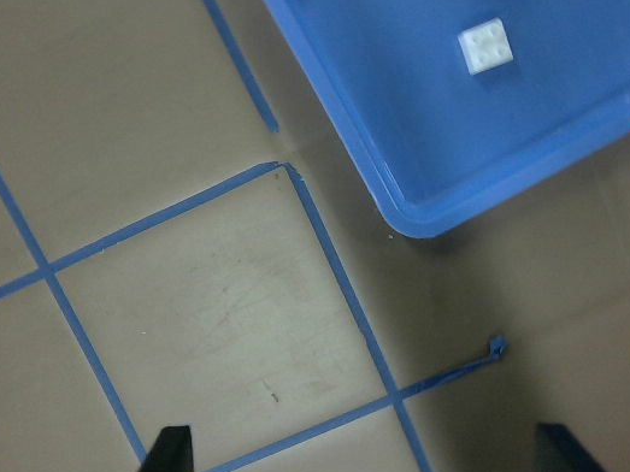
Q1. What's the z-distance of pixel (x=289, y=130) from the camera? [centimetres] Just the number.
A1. 48.6

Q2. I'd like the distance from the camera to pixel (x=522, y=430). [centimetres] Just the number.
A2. 52.2

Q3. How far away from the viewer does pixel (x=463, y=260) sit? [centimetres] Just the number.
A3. 49.9

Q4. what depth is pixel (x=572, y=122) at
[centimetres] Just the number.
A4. 47.6

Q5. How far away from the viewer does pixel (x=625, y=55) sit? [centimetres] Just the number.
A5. 46.6

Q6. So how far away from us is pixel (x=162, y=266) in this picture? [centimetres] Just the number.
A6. 50.9

